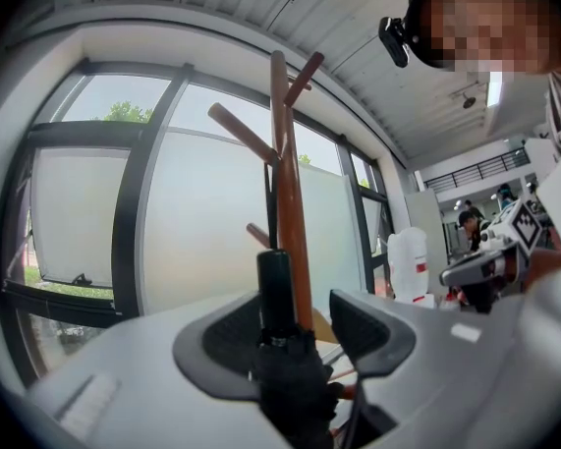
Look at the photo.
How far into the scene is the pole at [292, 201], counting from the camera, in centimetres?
Roughly 15.6cm
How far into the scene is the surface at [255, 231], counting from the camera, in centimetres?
Roughly 21.2cm
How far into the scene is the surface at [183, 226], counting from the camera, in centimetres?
Roughly 66.2cm
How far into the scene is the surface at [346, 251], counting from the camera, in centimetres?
Roughly 127.5cm
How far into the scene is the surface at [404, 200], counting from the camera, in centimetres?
Roughly 169.4cm
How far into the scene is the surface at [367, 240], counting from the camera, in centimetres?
Roughly 132.0cm
